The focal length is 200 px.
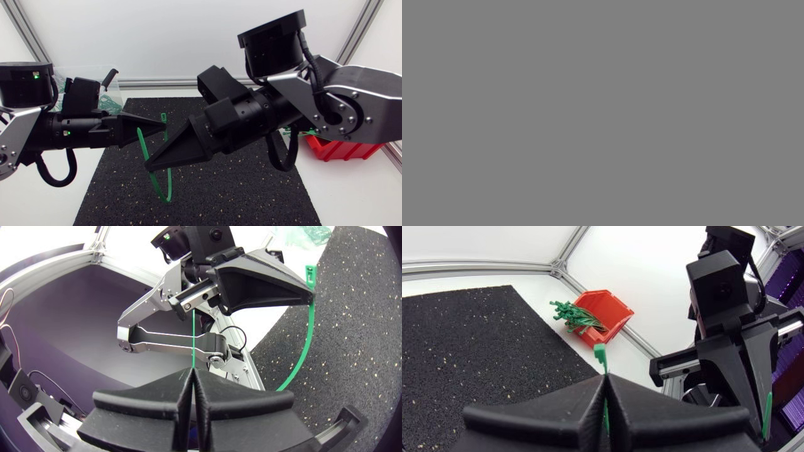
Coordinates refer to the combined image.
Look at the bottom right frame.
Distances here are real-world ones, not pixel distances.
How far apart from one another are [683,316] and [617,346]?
307 mm

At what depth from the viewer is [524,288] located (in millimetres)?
644

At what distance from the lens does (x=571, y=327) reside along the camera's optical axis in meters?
0.526

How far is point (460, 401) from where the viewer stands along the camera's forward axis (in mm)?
243

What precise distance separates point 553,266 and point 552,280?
77 mm

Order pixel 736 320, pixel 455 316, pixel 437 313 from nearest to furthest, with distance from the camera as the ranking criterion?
1. pixel 736 320
2. pixel 437 313
3. pixel 455 316

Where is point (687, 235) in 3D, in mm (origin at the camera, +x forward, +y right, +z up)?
(687, 346, 415)

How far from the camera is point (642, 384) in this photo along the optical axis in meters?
0.653

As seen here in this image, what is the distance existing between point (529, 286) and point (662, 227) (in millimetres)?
583

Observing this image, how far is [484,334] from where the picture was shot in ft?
1.230

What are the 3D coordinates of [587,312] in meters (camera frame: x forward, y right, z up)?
(0.661, -0.052, 0.086)

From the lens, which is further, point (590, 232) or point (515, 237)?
point (590, 232)

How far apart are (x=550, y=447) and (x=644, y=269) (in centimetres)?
83.6

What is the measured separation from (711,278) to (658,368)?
3.60 inches

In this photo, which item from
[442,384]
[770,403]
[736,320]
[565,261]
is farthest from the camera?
[565,261]

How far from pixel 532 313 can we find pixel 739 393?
53.4cm

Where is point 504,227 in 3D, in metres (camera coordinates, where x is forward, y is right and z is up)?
(0.519, -0.319, 0.351)

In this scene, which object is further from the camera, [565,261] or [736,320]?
[565,261]

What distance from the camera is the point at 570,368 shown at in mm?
479

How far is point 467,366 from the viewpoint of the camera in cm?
29.6

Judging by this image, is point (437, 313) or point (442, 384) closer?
point (442, 384)

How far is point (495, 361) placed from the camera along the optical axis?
1.146 ft

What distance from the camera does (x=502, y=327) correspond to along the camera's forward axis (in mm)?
427
